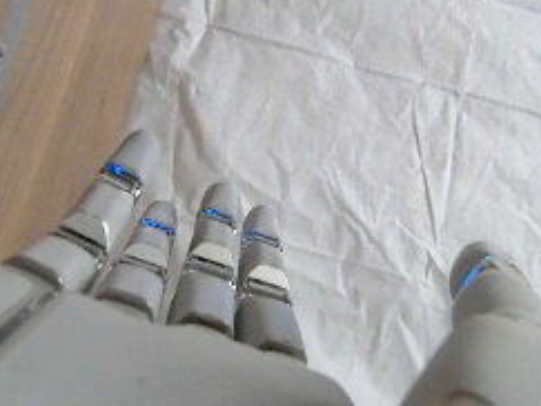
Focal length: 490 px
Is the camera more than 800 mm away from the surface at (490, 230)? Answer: No.
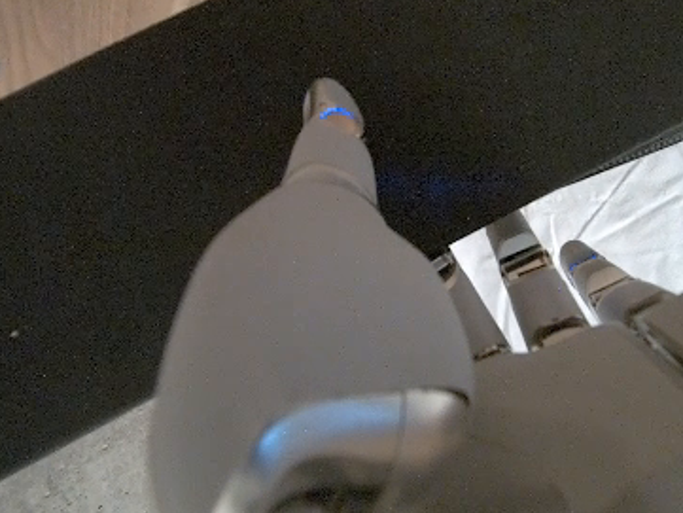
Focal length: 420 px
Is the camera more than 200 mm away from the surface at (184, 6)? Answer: Yes.
